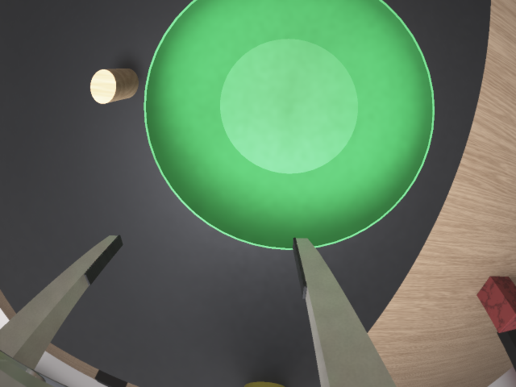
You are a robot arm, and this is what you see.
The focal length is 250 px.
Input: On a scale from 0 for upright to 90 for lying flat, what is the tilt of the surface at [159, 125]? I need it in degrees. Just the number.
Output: 12
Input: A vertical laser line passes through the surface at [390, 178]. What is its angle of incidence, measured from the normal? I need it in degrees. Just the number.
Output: 69
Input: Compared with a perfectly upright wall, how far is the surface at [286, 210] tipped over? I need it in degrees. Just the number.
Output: 40
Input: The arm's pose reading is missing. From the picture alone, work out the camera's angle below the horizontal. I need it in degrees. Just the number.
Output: 63
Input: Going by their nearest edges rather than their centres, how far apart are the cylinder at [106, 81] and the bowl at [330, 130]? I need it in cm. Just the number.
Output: 4.3
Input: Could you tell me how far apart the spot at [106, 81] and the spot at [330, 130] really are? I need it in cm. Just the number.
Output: 17.9
